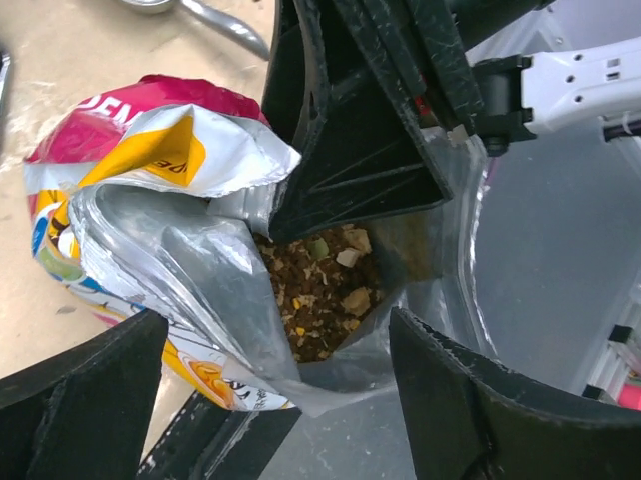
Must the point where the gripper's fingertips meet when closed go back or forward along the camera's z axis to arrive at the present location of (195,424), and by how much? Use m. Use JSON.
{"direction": "forward", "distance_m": 0.264}

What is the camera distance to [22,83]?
34.8 centimetres

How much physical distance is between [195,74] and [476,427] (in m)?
0.417

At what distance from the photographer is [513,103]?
15.27 inches

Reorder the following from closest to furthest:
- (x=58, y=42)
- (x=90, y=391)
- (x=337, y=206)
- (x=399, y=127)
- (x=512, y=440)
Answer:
(x=512, y=440)
(x=90, y=391)
(x=399, y=127)
(x=337, y=206)
(x=58, y=42)

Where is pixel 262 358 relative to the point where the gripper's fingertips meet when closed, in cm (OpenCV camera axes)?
(-0.8, 2.0, 1.7)

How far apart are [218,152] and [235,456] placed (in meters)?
0.376

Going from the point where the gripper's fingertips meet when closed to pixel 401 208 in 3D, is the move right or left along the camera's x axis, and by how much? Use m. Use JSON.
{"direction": "right", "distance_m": 0.047}

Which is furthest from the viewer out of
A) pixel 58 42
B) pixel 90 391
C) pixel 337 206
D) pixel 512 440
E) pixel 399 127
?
pixel 58 42

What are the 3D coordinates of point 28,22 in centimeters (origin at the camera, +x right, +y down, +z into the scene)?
(-24.7, -18.4, 35.0)

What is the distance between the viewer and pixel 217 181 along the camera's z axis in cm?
14.8

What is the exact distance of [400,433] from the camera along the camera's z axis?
0.516 meters

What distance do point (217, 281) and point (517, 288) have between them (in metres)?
0.545

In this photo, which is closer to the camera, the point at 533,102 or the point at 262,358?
the point at 262,358

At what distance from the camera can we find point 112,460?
10.0 cm

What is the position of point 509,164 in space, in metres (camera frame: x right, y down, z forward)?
(0.258, -0.103, 0.598)

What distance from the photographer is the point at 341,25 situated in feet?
0.411

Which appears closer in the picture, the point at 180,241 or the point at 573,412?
the point at 573,412

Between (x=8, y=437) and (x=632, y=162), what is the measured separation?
0.888 metres

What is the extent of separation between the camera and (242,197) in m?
0.176

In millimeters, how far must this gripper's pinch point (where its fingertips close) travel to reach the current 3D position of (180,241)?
47

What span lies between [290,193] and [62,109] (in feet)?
0.988

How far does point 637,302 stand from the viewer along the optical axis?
2.414 ft

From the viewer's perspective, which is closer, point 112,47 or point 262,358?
point 262,358

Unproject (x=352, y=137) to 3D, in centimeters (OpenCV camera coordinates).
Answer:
(1.1, -3.6, 15.3)

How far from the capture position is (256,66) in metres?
0.442

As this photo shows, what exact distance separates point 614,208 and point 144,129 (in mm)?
773
